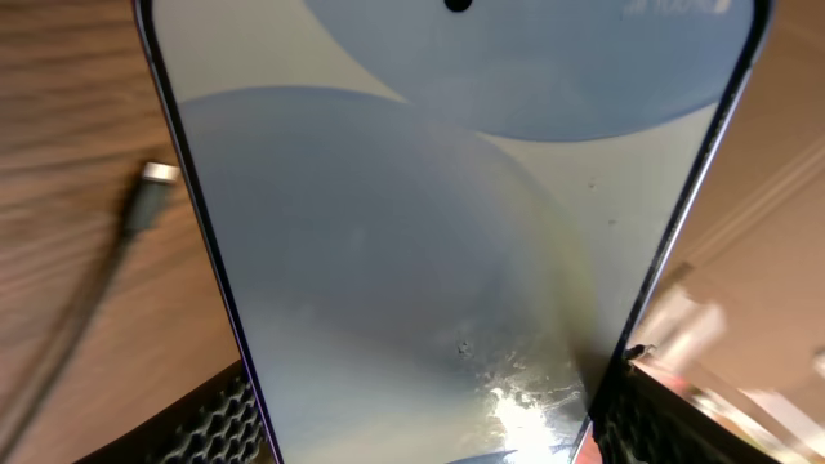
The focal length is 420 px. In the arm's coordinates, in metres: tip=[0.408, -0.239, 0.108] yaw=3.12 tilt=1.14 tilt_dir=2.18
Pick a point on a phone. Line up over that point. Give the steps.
Phone: pixel (445, 150)
Spot straight below the gripper: (409, 380)
Gap right in the picture ≈ 0.031 m
Gap up in the picture ≈ 0.046 m
Picture right, in the arm's axes = (cos(yaw), sin(yaw)) = (cos(3.12), sin(3.12)) = (-1.000, 0.022)
Picture up, in the arm's axes = (-sin(yaw), cos(yaw)) = (-0.022, -1.000)
Move = gap right · picture right + gap up · picture up = 0.031 · (-1.000, 0.022) + 0.046 · (-0.022, -1.000) = (-0.032, -0.045) m
Goal = tip + move = (0.408, -0.239) + (-0.032, -0.045) = (0.376, -0.284) m
Distance to move = √((-0.032)² + (-0.045)²) = 0.055 m
Lined up before the move (within 0.02 m)? 0.055 ≥ 0.02, so no
